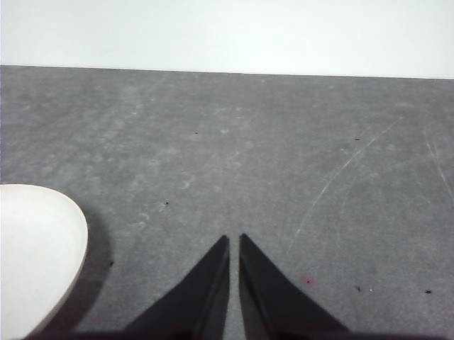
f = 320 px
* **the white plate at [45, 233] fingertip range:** 22.6cm
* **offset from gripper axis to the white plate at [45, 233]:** 16.3cm left, then 8.0cm down
